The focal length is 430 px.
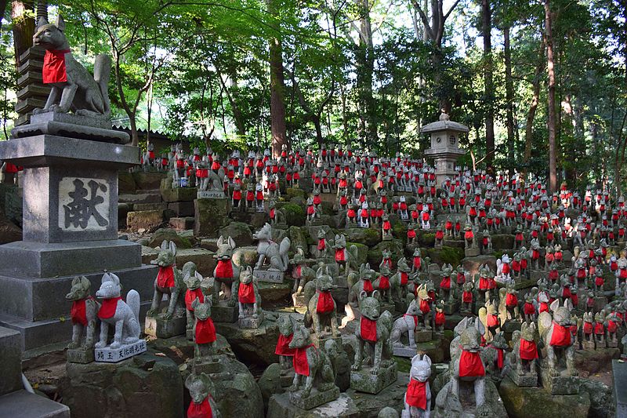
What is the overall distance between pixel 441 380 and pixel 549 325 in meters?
1.53

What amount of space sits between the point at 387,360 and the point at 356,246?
5.27m

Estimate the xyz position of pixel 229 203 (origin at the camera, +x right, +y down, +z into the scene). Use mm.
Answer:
(-2258, -147, 11414)

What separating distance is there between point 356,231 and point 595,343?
18.6 ft

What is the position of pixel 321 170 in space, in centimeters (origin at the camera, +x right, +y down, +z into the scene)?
(29, -137, 1518)

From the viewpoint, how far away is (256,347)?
197 inches

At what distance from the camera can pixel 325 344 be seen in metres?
4.49

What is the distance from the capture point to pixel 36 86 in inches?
389

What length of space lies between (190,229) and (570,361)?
8.93m

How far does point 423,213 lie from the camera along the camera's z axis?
507 inches

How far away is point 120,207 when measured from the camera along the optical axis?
11570 mm

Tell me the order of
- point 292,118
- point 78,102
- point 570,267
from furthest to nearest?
1. point 292,118
2. point 570,267
3. point 78,102

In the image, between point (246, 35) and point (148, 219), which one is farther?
point (246, 35)

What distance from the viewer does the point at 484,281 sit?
853 cm

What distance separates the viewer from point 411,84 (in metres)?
22.6

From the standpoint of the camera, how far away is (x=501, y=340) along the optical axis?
5.36 meters

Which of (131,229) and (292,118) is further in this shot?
(292,118)

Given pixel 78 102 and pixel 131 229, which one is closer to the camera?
pixel 78 102

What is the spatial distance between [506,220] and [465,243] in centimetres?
355

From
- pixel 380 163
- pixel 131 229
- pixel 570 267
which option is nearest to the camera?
pixel 131 229

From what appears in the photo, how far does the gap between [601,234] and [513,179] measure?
479 cm

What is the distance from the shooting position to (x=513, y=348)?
16.2 ft

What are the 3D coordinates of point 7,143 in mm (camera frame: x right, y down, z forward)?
(-3543, -762, 4930)
